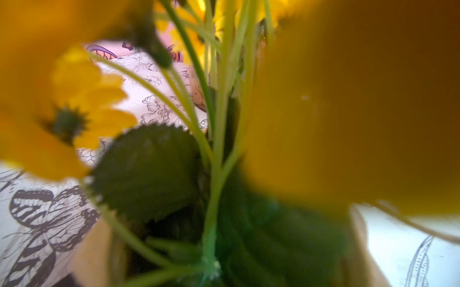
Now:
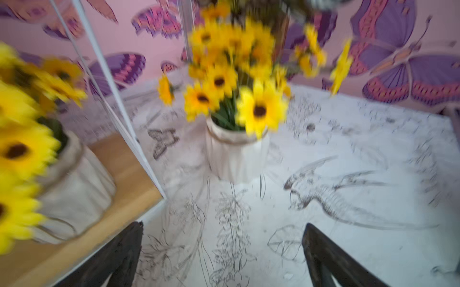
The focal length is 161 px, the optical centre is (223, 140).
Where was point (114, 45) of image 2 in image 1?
out of view
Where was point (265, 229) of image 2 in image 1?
out of view
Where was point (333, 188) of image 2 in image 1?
out of view
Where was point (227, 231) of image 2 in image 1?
out of view
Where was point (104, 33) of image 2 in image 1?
out of view
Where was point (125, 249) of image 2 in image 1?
on the gripper
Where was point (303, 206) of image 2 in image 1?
out of view
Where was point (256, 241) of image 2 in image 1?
out of view
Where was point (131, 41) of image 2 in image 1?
out of view
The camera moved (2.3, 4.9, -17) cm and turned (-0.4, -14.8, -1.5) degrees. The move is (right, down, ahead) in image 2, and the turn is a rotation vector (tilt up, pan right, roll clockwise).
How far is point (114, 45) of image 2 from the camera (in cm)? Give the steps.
Same point in image 1: out of view, so can't triangulate
Estimated depth ≈ 47.0 cm
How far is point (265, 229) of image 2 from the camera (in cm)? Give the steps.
Same point in image 1: out of view, so can't triangulate
Estimated depth ≈ 18.5 cm
